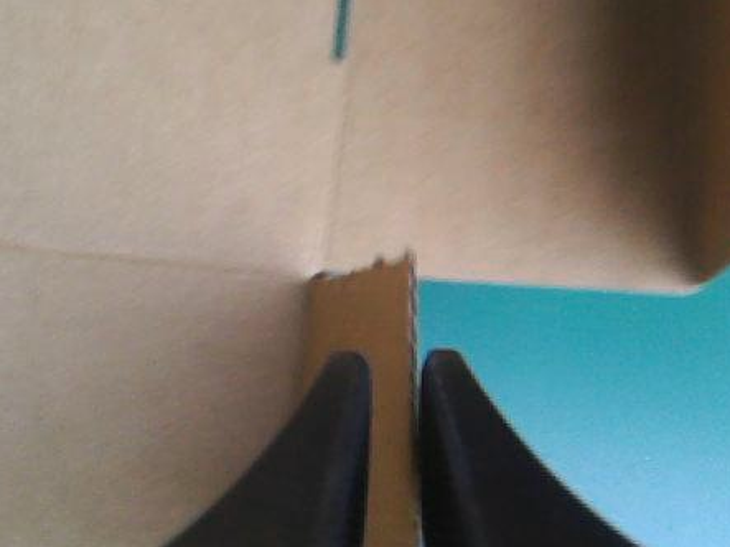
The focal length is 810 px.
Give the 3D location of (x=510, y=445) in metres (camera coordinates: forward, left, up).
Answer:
(0.093, -0.016, -0.019)

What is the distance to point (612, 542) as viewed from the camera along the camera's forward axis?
0.074 m

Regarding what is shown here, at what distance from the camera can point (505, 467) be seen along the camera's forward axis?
0.290 ft

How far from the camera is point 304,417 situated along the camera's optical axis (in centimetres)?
9.9

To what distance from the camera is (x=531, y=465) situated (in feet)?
0.293

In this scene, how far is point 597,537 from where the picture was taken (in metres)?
0.075

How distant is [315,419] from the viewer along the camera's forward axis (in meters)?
0.099

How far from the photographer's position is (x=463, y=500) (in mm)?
83

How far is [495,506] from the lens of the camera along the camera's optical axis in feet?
0.266

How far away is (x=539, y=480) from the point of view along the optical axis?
0.283 ft
